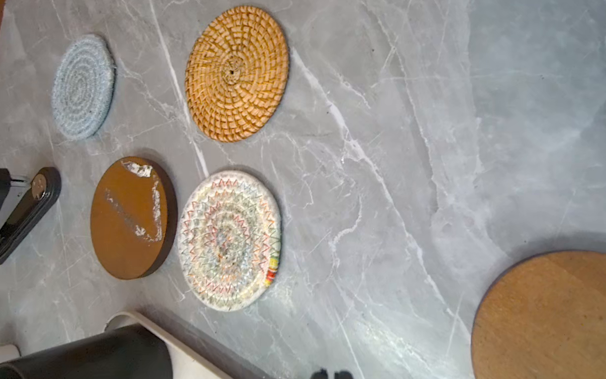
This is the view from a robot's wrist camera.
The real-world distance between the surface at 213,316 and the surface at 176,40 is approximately two hundred forty-three millimetres.
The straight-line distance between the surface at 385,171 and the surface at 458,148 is forty-nine millimetres.
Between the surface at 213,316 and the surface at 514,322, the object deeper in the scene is the surface at 213,316.
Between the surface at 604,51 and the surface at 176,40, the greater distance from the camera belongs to the surface at 176,40.
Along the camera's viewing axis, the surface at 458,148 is two hundred three millimetres out.
